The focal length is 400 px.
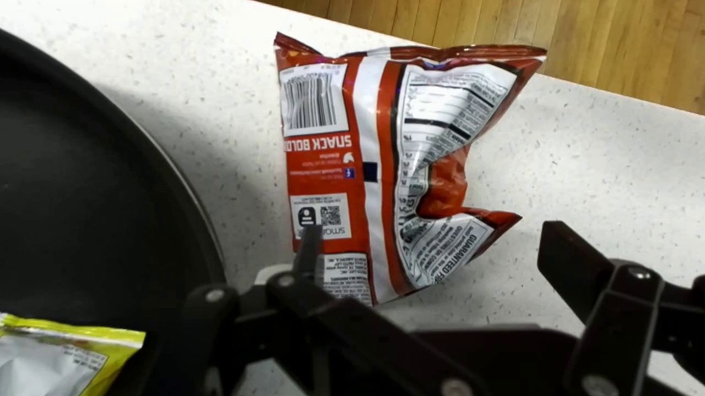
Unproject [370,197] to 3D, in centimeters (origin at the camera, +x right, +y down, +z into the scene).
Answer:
(0.7, 0.2, 19.0)

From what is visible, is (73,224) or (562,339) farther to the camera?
(73,224)

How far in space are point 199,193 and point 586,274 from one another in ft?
0.614

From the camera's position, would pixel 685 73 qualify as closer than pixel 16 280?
No

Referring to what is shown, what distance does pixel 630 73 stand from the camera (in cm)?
124.8

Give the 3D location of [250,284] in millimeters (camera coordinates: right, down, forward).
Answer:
(-61, 53, 233)

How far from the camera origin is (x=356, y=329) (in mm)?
86

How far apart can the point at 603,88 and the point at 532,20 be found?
12.31 inches

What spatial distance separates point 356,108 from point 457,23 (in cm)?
108.3

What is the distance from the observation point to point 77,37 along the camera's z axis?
0.665 feet

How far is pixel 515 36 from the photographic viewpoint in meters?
1.167

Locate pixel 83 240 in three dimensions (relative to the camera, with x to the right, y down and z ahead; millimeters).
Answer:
(-144, 25, 212)

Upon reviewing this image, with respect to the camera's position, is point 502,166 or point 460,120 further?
point 502,166

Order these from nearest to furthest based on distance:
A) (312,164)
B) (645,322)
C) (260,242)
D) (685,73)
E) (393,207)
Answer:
(645,322), (393,207), (312,164), (260,242), (685,73)

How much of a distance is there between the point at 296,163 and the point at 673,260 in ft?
0.891

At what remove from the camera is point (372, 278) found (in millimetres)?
201

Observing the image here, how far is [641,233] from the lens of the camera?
0.274 meters

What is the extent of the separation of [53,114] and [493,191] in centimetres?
24.4

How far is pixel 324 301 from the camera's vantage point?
0.101m

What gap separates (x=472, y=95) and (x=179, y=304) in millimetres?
188

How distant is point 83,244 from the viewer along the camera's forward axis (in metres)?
0.212

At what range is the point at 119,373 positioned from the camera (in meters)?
0.220

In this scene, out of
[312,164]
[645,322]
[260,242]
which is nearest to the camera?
[645,322]
